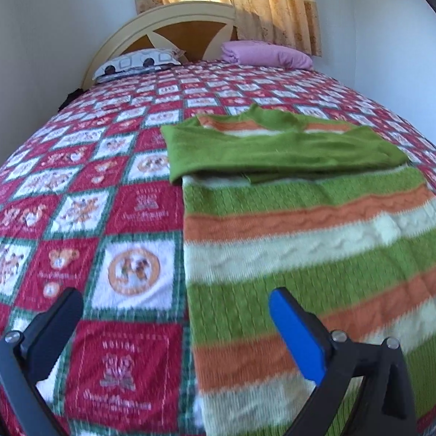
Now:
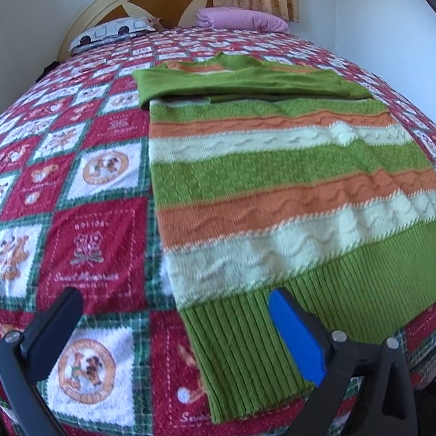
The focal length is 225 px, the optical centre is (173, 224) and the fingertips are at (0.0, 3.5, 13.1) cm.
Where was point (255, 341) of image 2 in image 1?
out of view
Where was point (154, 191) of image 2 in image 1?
[190, 320]
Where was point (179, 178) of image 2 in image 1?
[218, 307]
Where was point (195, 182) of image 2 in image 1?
[236, 313]
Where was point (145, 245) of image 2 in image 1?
[179, 380]
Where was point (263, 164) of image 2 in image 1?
[307, 285]
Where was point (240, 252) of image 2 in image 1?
[272, 396]
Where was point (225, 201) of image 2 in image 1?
[265, 338]
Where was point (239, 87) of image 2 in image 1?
[282, 166]
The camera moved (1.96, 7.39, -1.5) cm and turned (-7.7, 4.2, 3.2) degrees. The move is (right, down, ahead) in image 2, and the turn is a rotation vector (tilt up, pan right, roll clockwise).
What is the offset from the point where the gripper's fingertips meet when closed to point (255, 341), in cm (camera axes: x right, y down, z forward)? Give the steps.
Match in image 1: out of view, so can't triangulate
Depth ≈ 10.7 cm
Right of the camera ≈ 4.6 cm
Down from the camera ≈ 6.5 cm
Offset = (right, down, depth) − fingertips = (4.6, 6.5, 10.7) − (0.0, 3.5, 13.1) = (4.6, 3.0, -2.4) cm
Between the fingers? no
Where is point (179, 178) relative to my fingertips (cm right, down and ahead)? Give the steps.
Match in image 1: (218, 307)
Lens distortion: small
With the camera's turn undone = (218, 307) rotated by (7.7, -4.2, -3.2) degrees = (203, 271)
Shift in y = 271 − 178 = 93 px
Pixels from centre = 271 − 224 = 47 px
Depth = (focal length × move down − pixels from centre × move ahead) / shift = (225 × 7.39 − 47 × (-1.5)) / 93 = (1662.75 − (-70.5)) / 93 = 1733.25 / 93 = 18.6 cm
Right of the camera = (x − centre x) × depth / focal length = (179 − 173) × 18.6 / 225 = 0.5 cm
Down from the camera = (y − centre y) × depth / focal length = (178 − 224) × 18.6 / 225 = -3.8 cm
Offset = (right, down, depth) − fingertips = (0.5, -3.8, 18.6) − (0.0, 3.5, 13.1) = (0.5, -7.3, 5.5) cm
Between the fingers? no
